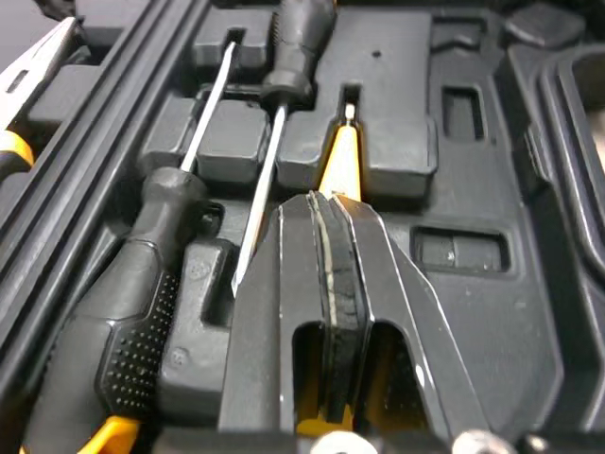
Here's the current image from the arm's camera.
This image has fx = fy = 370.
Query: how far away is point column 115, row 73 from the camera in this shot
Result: That's 14.9 cm.
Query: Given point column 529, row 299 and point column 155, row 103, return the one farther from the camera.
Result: Point column 155, row 103 lies farther out.
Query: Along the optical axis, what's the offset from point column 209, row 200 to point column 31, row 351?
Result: Roughly -3.3 cm.
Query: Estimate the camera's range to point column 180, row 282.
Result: It's about 10.5 cm away.
